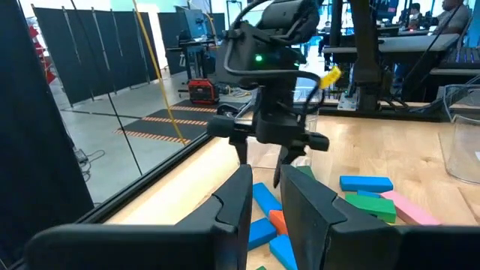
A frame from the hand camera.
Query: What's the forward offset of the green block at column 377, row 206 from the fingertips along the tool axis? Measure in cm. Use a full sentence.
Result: Projected onto the approach axis, the distance from the fingertips to the green block at column 377, row 206 comes to 16.6 cm.
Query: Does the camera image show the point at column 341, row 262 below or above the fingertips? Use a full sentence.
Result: The point at column 341, row 262 appears below the fingertips in the camera image.
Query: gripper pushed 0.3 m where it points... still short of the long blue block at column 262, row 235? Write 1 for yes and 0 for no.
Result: 0
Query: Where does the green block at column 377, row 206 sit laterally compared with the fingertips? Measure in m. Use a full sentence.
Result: To line the gripper up with the green block at column 377, row 206, it needs to move 0.164 m right.
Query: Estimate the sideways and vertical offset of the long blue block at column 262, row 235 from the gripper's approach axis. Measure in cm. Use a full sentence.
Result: The in-plane displacement from the gripper axis to the long blue block at column 262, row 235 amounts to 1.5 cm right and 16.2 cm down.
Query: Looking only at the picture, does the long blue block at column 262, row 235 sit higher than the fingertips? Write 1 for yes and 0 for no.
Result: 0.
